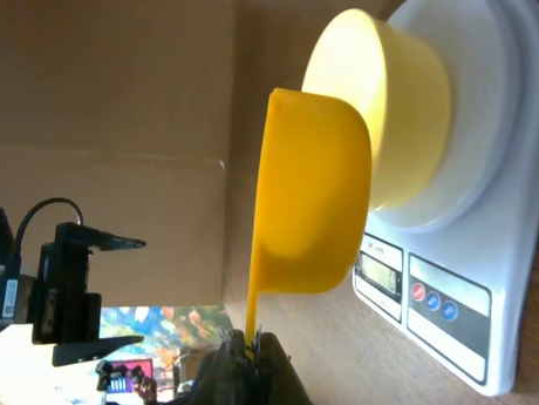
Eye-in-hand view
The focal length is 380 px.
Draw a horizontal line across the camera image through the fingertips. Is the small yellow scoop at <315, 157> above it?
Yes.
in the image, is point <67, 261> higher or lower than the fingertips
Point <67, 261> is higher in the image.
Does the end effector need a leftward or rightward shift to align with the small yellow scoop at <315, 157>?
The answer is right.
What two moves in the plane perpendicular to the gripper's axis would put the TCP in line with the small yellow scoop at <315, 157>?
Move the gripper 0.017m to the right and 0.039m up.
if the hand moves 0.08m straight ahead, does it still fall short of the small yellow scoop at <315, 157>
no
